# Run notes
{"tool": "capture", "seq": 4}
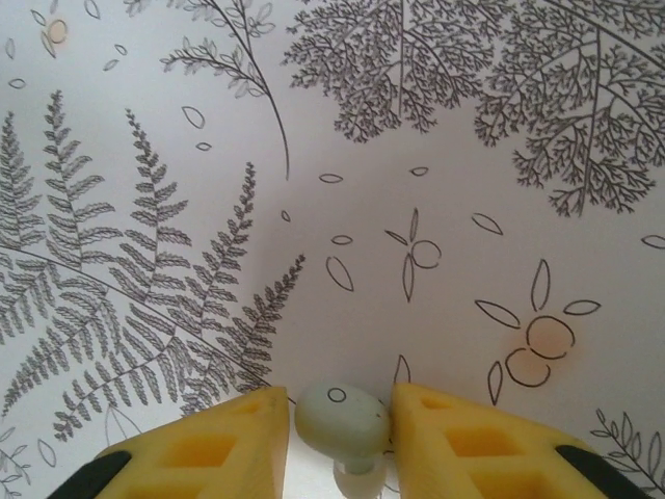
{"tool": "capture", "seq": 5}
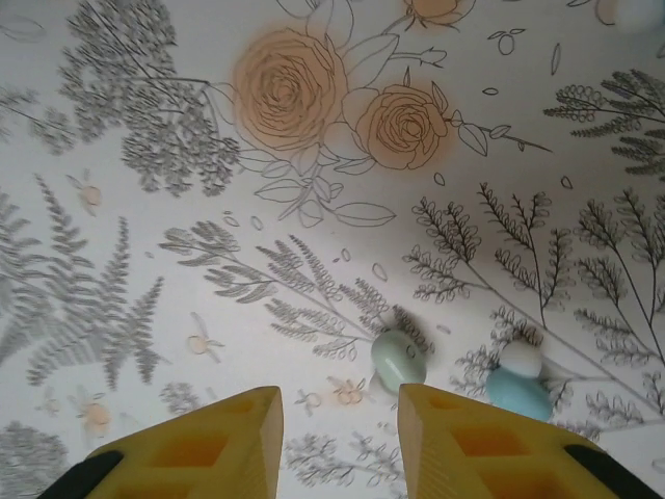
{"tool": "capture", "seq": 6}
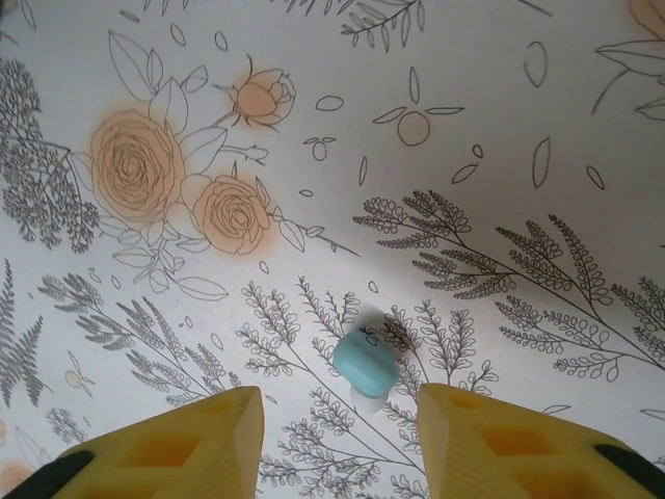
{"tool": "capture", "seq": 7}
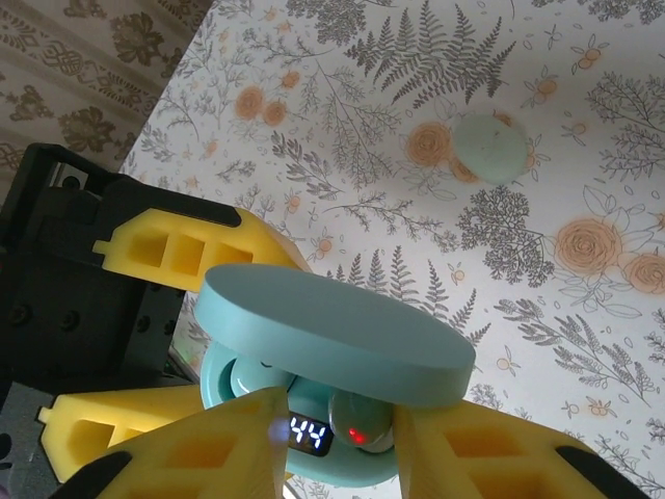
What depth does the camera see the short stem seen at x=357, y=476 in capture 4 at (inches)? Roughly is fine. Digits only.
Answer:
4
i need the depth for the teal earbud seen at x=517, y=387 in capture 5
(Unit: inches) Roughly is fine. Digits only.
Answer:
5
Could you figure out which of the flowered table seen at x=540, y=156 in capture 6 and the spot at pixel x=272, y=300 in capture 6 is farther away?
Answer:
spot at pixel x=272, y=300 in capture 6
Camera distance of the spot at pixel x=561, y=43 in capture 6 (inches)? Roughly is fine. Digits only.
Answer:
4
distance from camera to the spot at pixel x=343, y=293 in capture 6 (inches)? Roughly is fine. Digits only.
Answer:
5
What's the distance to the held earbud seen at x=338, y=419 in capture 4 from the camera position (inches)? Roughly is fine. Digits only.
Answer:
3
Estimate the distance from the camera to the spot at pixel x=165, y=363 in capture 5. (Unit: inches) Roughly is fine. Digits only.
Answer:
7
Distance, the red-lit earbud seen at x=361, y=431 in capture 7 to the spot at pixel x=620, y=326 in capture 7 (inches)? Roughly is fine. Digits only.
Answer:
10
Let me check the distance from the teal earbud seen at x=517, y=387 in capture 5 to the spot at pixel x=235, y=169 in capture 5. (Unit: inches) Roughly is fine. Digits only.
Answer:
5
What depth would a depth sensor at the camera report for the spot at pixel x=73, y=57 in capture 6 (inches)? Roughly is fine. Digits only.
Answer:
6
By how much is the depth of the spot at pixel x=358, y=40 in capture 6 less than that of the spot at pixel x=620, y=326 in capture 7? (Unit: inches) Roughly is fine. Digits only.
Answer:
6
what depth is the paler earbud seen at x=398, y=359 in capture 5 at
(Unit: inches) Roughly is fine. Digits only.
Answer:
5
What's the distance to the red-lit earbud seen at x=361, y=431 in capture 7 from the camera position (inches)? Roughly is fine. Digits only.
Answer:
4
